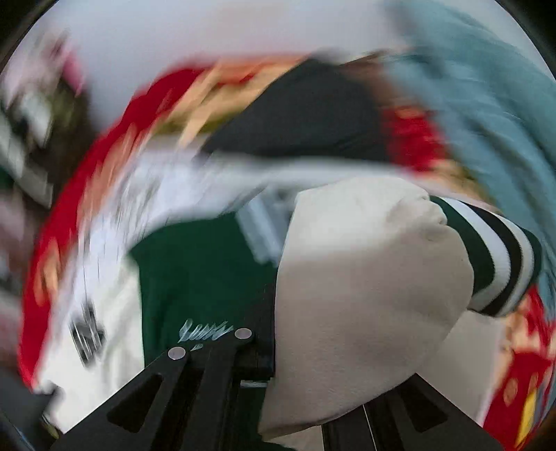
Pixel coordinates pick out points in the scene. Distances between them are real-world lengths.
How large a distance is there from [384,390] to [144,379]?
8.0 cm

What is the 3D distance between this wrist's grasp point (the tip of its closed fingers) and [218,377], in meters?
0.078

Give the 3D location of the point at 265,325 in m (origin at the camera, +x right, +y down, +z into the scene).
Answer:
(-0.006, 0.036, 0.083)

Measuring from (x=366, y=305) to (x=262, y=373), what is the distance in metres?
0.046

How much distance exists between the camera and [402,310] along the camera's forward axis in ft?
0.235

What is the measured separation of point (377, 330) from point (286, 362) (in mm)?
36

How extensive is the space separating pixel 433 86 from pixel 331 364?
2.067 feet

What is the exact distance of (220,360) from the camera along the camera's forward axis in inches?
2.47

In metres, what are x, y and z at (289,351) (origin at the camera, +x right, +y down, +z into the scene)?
(0.004, 0.043, 0.073)

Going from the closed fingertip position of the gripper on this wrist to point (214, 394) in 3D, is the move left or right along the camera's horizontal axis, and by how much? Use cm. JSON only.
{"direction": "left", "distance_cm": 2.0}

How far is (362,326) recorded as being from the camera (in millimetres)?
71

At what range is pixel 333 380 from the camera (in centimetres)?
6.0

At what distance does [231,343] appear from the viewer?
72 millimetres

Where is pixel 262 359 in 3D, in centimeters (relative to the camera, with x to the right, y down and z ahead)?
(-0.6, 4.3, 6.7)

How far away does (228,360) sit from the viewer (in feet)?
0.206

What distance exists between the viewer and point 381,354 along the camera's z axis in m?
0.063

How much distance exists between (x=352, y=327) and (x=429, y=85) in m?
0.614

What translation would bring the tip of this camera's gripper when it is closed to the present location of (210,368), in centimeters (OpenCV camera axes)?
(-2.4, 0.6, -7.1)

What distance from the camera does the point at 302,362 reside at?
69mm

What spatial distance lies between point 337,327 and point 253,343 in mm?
32

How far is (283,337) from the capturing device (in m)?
0.077
